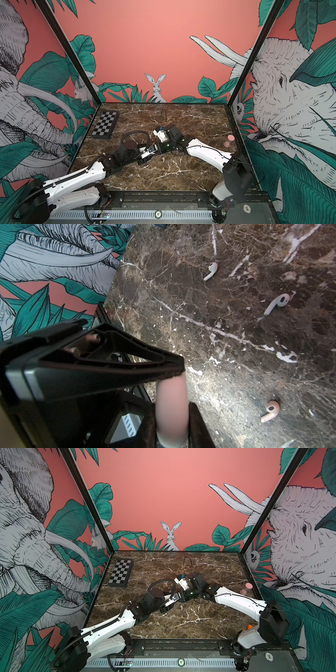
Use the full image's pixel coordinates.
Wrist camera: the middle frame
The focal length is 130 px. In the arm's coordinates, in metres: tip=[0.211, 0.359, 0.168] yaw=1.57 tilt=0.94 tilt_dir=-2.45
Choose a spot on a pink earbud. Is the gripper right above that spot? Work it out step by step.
Pink earbud: pixel (270, 411)
Where the gripper would land: (233, 384)
Gap right in the picture ≈ 0.045 m
Gap up in the picture ≈ -0.025 m
Picture right, in the arm's axes = (cos(yaw), sin(yaw)) = (cos(1.57), sin(1.57)) = (0.001, 1.000)
Picture up, in the arm's axes = (-sin(yaw), cos(yaw)) = (-1.000, 0.001)
Move = gap right × picture right + gap up × picture up = 0.045 × (0.001, 1.000) + (-0.025) × (-1.000, 0.001) = (0.025, 0.045) m
Goal = tip + move = (0.211, 0.359) + (0.025, 0.045) = (0.236, 0.404) m
Distance to move = √(0.025² + 0.045²) = 0.051 m
Lined up (within 0.02 m)? 0.051 ≥ 0.02, so no
